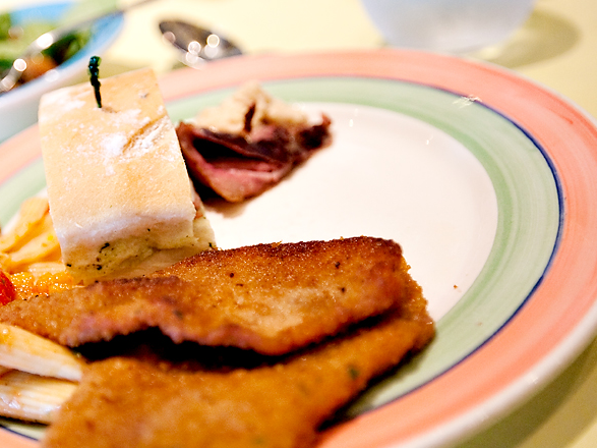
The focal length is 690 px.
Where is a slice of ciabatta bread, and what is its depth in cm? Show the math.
Pixel: (118, 180)
Endpoints: (87, 82), (146, 272)
Size in the image = sqrt((146 - 87)^2 + (272 - 82)^2) = 199 px
Real size ≈ 7.4 cm
Depth = focal length * real size / size in the image = 690 * 7.4 / 199 = 25.7 cm
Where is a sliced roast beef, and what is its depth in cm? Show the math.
Pixel: (248, 156)
Endpoints: (187, 164), (327, 142)
Size in the image = sqrt((327 - 187)^2 + (164 - 142)^2) = 142 px
Real size ≈ 6.1 cm
Depth = focal length * real size / size in the image = 690 * 6.1 / 142 = 29.6 cm
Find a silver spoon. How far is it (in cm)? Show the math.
Pixel: (197, 43)
Endpoints: (160, 29), (239, 54)
Size in the image = sqrt((239 - 160)^2 + (54 - 29)^2) = 83 px
Real size ≈ 4.9 cm
Depth = focal length * real size / size in the image = 690 * 4.9 / 83 = 40.7 cm
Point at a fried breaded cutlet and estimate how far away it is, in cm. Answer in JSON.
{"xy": [232, 298], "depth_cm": 20.3}
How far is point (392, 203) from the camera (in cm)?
26.4
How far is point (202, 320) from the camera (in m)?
0.189
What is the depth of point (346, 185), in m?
0.280
